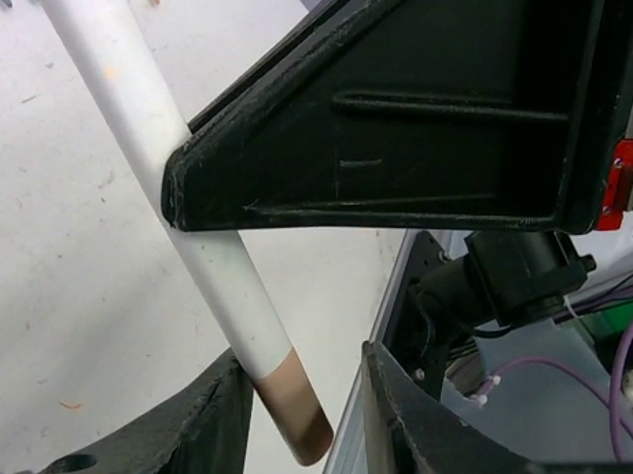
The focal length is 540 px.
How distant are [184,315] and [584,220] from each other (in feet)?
0.808

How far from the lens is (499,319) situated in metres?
0.414

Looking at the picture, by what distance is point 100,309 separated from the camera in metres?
0.276

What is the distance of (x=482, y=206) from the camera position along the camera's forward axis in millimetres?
113

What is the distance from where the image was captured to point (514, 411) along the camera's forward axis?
0.544m

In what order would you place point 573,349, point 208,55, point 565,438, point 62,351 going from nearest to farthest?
point 62,351
point 208,55
point 565,438
point 573,349

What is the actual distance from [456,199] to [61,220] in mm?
235

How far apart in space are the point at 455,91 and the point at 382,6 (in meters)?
0.023

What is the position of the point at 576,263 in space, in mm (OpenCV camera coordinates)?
(192, 19, 383)

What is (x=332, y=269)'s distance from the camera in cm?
43.3

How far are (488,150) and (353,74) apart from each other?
0.033 meters

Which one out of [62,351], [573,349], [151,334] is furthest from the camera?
[573,349]

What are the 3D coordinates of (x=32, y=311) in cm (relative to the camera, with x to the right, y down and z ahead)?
(-13.1, 3.4, 25.2)

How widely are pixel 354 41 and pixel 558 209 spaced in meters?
0.054

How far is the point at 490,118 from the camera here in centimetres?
10.7

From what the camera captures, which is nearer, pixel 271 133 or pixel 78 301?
pixel 271 133

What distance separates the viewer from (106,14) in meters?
0.090

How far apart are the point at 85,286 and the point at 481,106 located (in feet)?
0.762

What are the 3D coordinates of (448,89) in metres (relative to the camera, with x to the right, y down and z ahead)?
(0.026, -0.029, 0.106)

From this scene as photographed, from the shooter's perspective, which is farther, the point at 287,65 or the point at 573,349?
the point at 573,349

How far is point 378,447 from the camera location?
0.312ft

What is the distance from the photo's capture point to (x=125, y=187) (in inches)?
12.73

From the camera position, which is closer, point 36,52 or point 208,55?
point 36,52
